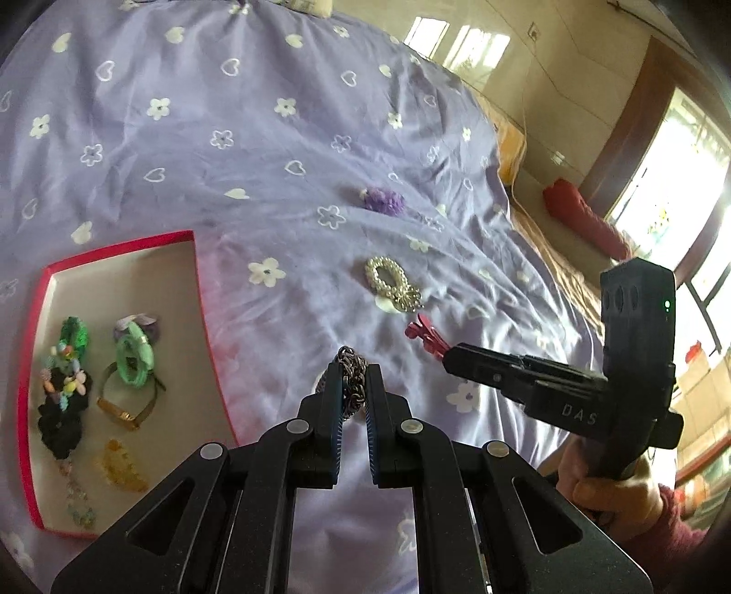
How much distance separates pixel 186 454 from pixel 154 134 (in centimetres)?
47.5

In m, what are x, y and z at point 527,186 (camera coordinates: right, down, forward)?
(0.850, -0.558, 1.100)

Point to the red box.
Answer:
(201, 293)

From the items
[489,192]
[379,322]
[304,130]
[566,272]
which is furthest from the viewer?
[566,272]

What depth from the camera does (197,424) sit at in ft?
0.582

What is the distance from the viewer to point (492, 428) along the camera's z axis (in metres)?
0.241

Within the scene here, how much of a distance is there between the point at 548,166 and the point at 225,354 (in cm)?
169.0

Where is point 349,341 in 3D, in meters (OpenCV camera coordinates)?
(-0.003, 0.041, 0.283)

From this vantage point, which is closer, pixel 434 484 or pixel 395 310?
pixel 434 484

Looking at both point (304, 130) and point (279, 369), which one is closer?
point (279, 369)

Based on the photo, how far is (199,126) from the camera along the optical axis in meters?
0.369

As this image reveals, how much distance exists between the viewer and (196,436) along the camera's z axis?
0.172 m

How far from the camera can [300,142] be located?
0.486 m

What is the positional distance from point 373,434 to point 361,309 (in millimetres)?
242

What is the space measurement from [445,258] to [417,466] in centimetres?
39.2

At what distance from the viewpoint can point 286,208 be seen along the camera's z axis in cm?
37.9

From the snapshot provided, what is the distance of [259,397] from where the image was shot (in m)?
0.213

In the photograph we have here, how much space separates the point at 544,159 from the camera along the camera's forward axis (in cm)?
113.7
